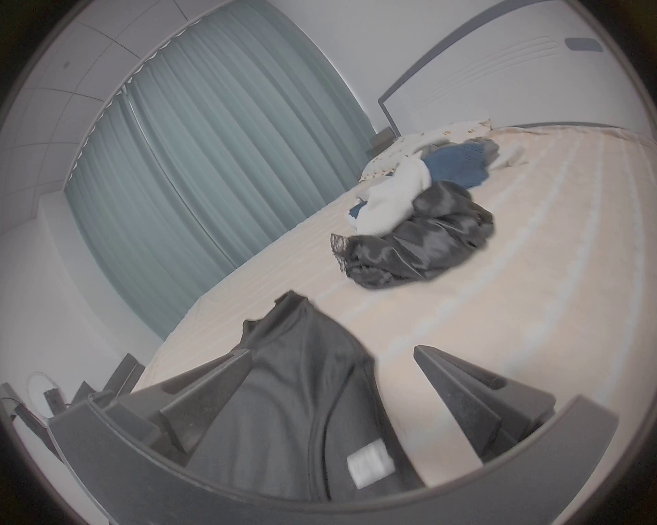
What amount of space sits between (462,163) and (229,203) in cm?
149.3

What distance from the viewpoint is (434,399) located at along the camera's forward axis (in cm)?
9.6

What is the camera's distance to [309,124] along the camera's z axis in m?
1.197

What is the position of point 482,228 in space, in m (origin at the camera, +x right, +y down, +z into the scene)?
(0.181, -0.040, 0.165)

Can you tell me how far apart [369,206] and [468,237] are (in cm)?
15.9

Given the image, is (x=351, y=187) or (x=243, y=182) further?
(x=351, y=187)

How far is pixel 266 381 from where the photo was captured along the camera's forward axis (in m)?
0.189

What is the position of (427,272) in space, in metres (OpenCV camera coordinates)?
(0.114, 0.011, 0.187)

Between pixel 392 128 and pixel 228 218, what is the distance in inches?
56.83

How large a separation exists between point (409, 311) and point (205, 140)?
1.712 m

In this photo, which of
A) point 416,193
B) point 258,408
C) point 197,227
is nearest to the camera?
point 258,408

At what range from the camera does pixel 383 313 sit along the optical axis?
0.192m

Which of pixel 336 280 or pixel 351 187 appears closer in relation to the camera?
pixel 336 280

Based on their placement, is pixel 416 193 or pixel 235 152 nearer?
pixel 416 193

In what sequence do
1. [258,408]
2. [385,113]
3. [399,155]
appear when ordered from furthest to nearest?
1. [385,113]
2. [399,155]
3. [258,408]

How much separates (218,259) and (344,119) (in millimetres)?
1625

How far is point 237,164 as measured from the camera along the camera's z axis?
46.59 inches

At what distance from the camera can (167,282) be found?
55.29 inches

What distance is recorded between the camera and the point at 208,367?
6.2 cm

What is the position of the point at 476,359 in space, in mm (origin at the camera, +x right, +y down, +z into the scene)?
(111, 73, 98)

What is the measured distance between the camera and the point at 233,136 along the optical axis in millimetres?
1095

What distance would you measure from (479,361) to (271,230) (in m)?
1.477

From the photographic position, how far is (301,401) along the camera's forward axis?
144 millimetres
